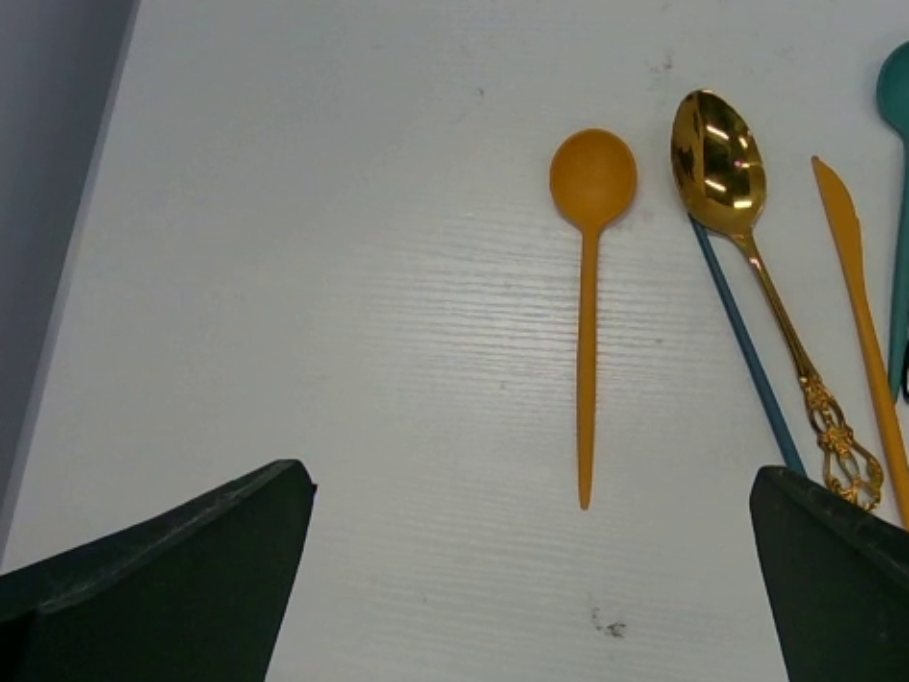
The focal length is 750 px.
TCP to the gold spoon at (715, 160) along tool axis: 0.216 m.
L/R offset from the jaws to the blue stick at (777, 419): Right: 0.103 m.
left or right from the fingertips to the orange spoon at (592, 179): Right.
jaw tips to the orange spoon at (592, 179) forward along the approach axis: 0.220 m.
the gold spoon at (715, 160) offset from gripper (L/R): Right: 0.076 m.
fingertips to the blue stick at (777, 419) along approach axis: 0.123 m.
